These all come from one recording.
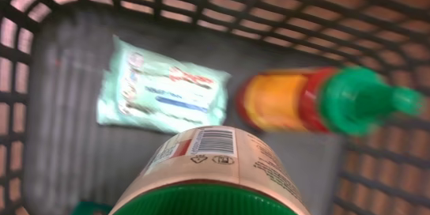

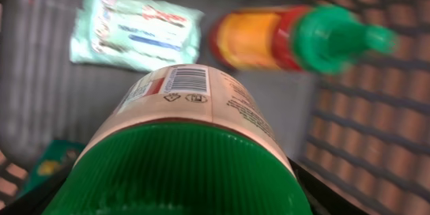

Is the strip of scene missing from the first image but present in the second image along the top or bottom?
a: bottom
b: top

a

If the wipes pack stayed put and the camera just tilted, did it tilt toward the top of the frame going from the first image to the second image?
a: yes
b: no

b

